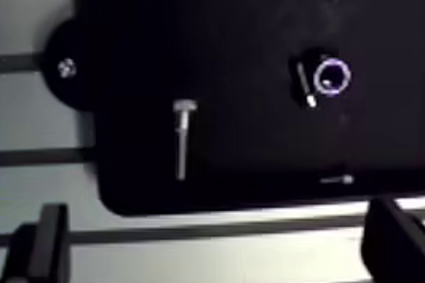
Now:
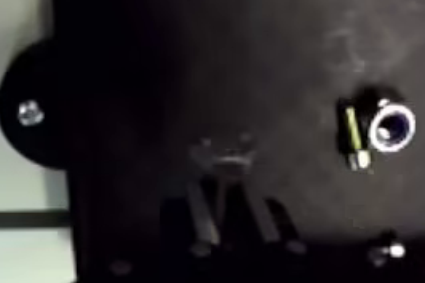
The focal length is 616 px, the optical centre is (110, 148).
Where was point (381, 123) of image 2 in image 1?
[323, 73]
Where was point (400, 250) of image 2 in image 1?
[350, 178]
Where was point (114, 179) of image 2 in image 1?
[127, 120]
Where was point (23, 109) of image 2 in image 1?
[62, 65]
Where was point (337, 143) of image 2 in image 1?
[291, 90]
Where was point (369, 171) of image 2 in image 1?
[316, 110]
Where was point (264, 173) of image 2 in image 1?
[238, 115]
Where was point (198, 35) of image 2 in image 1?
[186, 12]
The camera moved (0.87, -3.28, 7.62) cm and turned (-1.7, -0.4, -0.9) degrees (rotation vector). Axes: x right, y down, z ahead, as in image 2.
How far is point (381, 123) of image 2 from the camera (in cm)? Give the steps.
In image 1: (323, 73)
Lens distortion: too large to triangulate
Depth by eye ≈ 20.1 cm
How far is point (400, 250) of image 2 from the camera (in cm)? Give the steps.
In image 1: (350, 178)
Lens distortion: too large to triangulate
Depth by eye ≈ 22.7 cm
